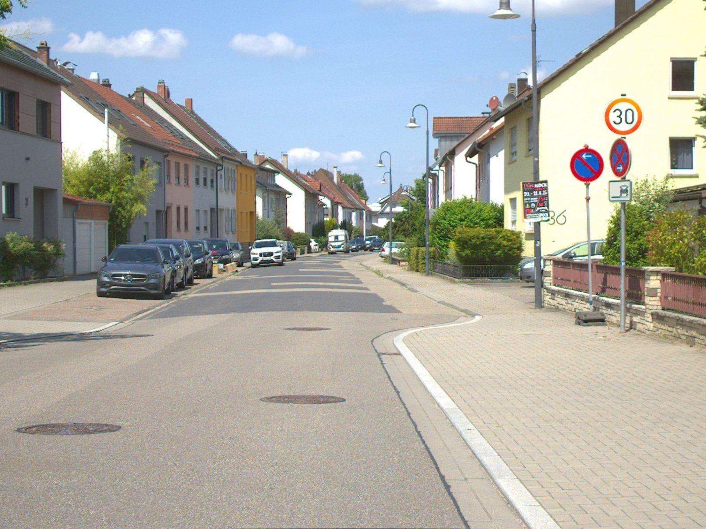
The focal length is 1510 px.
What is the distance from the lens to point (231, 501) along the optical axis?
894 centimetres

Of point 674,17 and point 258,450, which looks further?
point 674,17

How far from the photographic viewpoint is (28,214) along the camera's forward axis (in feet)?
182

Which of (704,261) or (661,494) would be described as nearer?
(661,494)

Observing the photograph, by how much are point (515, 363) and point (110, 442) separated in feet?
26.4

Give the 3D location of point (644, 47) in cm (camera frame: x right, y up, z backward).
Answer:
(1012, 746, -5244)

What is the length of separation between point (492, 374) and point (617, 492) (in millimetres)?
7969

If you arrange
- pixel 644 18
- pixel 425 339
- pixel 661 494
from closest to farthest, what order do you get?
pixel 661 494 < pixel 425 339 < pixel 644 18

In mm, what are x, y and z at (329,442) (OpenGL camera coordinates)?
(-178, -1340, -11462)

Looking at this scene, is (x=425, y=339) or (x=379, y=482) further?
(x=425, y=339)

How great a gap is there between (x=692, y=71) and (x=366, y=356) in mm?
39295

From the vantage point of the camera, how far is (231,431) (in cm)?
1217

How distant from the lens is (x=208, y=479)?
969 cm

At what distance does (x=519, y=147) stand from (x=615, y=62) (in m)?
10.5

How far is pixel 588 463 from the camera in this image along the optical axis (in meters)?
10.4

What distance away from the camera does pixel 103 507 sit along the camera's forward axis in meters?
8.72

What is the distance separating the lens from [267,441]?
37.8 ft

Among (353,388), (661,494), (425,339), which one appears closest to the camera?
(661,494)

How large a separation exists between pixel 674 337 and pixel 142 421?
1103 centimetres

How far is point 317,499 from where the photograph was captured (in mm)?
9046

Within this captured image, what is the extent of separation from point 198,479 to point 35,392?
598 centimetres

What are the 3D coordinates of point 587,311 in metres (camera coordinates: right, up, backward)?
(4.49, -0.90, -29.02)

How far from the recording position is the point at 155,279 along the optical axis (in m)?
40.8
